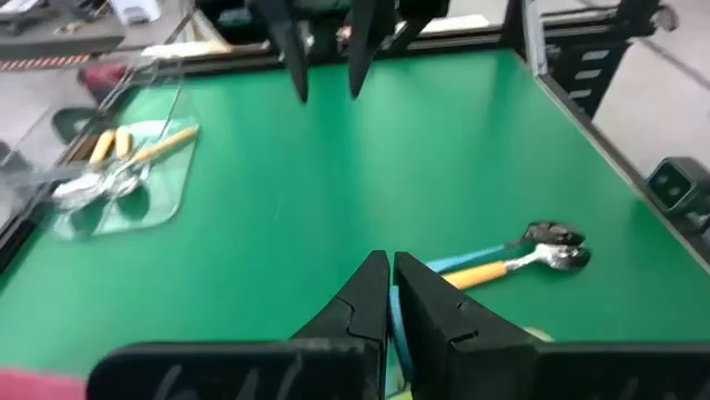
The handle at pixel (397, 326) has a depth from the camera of 9.1cm.
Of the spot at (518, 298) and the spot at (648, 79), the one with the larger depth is the spot at (648, 79).
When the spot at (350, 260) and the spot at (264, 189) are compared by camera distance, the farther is the spot at (264, 189).
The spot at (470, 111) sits 54.6cm from the camera.
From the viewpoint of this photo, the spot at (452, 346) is 5.8cm away.
